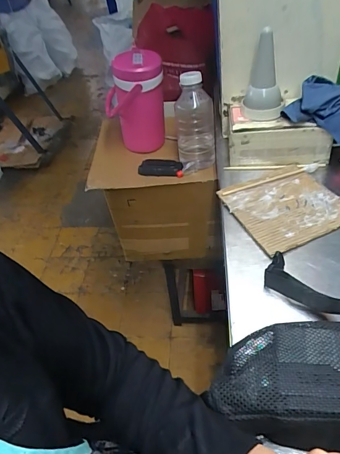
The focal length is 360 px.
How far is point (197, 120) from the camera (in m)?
0.788
